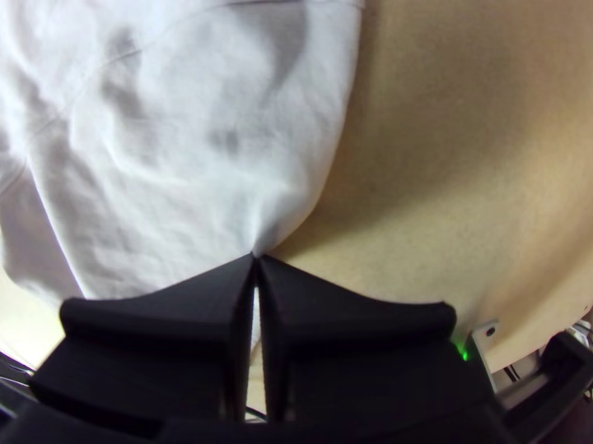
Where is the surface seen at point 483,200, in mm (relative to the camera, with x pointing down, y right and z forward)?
(-6, 81, 103)

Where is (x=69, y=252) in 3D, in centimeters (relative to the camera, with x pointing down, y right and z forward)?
(1.9, -10.9, 10.6)

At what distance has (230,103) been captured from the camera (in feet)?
0.264

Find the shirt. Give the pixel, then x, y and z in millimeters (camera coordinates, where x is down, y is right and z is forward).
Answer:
[193, 164], at (-19, -34, 90)

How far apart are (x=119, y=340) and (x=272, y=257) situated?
0.228ft

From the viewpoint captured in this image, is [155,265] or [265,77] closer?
[265,77]

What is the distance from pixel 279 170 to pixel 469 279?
11.3 cm

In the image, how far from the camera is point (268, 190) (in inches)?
3.67

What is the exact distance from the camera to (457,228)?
0.360 ft

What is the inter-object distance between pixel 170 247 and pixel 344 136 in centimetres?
8.0

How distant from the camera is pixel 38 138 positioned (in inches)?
3.13

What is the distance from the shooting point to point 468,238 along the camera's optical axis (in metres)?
0.113

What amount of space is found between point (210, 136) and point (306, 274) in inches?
2.06

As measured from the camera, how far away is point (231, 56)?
73mm

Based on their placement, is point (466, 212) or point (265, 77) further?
point (466, 212)

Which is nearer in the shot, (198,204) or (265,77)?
(265,77)

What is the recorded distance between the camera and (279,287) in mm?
69

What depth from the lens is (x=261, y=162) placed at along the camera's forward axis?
8.9cm
